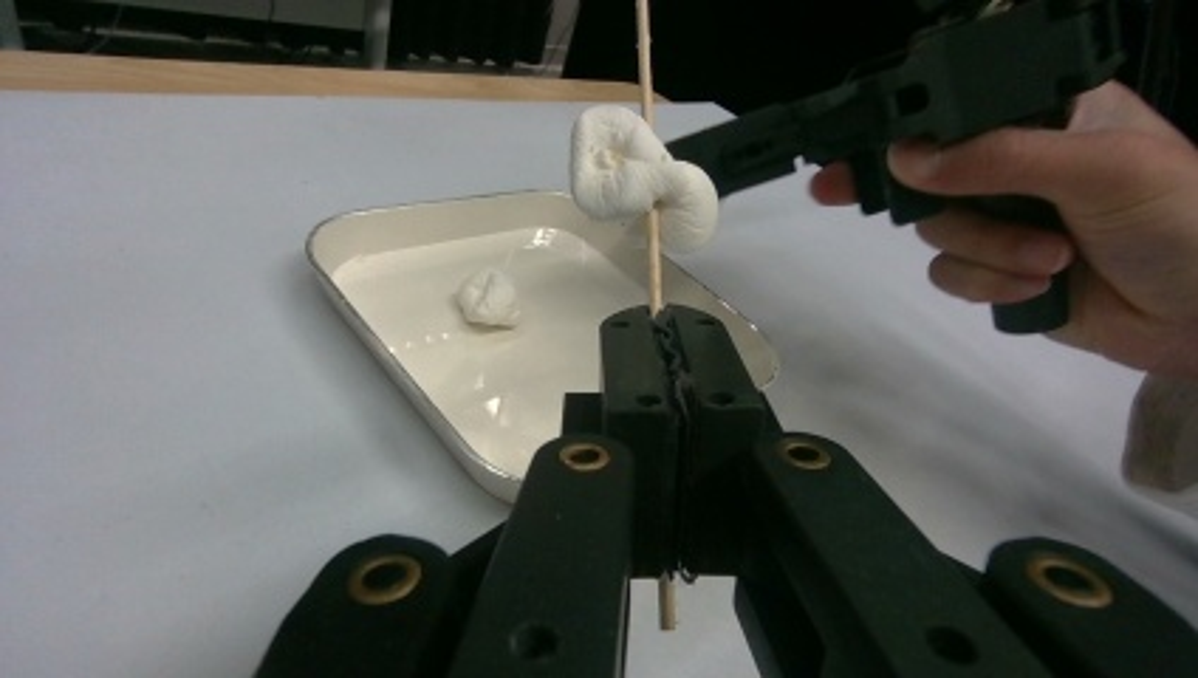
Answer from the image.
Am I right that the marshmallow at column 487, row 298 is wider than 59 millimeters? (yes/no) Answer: no
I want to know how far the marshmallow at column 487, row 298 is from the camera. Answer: 23.5 centimeters
